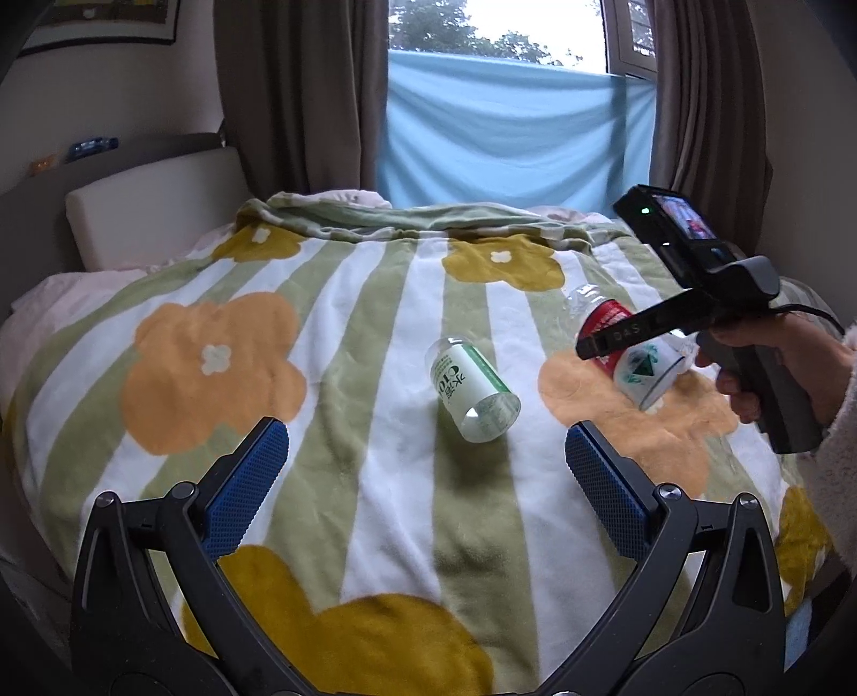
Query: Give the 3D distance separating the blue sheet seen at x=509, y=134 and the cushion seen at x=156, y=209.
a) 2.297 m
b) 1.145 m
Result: b
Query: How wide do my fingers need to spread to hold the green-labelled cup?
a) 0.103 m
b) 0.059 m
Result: b
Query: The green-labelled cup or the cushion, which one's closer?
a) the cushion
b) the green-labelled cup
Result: b
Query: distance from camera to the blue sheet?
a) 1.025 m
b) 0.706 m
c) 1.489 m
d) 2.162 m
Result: a
